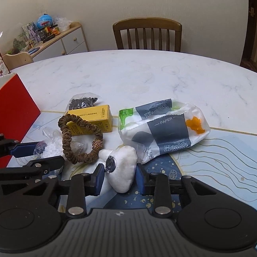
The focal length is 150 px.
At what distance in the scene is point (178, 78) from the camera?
300mm

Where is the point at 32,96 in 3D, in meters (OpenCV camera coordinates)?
(-0.268, -0.092, 0.342)

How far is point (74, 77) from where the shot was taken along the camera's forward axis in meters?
0.360

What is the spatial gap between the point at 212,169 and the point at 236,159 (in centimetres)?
4.6

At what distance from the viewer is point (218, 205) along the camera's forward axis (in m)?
0.053

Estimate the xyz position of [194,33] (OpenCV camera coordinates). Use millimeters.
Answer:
(482, -683, 815)

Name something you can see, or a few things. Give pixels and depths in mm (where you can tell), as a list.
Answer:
- tissue packet (165, 128): 176 mm
- white plush cushion (123, 171): 128 mm
- yellow box (91, 119): 207 mm
- brown scrunchie (79, 138)
- blue patterned mat (219, 158): 175 mm

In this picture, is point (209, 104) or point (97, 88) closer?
point (209, 104)

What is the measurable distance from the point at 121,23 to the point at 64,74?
0.682 metres

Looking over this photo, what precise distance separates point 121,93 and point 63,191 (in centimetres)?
23.7

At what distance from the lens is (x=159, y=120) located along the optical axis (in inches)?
6.77

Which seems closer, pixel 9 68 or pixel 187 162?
pixel 187 162

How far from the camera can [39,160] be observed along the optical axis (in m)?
0.139

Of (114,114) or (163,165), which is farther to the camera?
(114,114)

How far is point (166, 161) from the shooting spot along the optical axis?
18.5 cm

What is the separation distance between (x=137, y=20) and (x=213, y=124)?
2.937ft

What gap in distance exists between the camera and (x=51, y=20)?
2.650 ft

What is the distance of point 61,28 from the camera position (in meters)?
0.830
